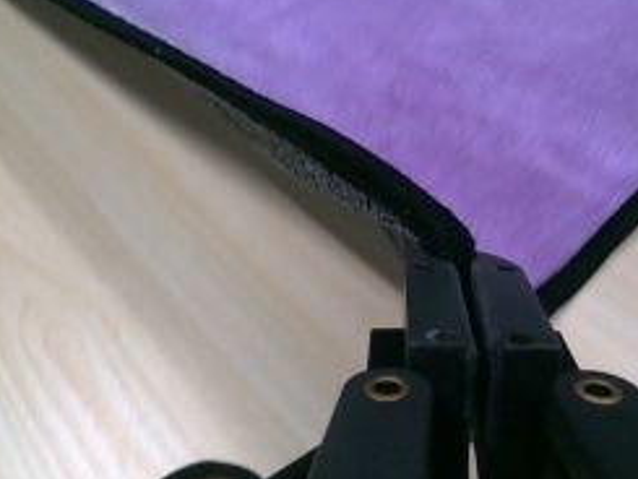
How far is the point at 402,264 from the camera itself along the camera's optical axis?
193 millimetres

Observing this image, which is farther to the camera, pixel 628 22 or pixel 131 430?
pixel 628 22

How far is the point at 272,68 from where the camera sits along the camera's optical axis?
0.26 meters

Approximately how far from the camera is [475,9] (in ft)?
0.88

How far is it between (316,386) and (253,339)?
0.03 metres

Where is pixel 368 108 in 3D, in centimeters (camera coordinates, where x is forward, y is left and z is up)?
(23.8, -2.2, 5.5)

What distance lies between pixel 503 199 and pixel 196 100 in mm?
140

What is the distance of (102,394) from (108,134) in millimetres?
117

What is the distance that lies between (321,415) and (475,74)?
6.36 inches

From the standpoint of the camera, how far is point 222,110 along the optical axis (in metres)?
0.24

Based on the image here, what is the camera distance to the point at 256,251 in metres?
0.20

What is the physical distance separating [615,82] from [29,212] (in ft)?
0.80

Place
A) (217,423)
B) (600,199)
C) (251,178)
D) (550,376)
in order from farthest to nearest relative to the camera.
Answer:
(251,178), (600,199), (217,423), (550,376)

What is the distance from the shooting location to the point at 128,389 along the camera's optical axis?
18.1 centimetres

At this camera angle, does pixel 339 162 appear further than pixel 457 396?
Yes

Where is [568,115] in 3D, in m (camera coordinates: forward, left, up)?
(0.223, -0.104, 0.052)

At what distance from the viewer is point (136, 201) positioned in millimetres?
226

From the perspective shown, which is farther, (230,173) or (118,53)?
(118,53)

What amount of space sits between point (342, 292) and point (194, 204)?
7.0cm

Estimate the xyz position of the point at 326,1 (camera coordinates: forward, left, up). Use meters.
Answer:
(0.285, -0.005, 0.118)

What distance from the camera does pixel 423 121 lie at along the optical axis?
23.1 cm

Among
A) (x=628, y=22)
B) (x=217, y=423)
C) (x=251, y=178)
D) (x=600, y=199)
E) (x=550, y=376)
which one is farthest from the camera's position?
(x=628, y=22)

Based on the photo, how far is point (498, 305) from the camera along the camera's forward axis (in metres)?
0.08
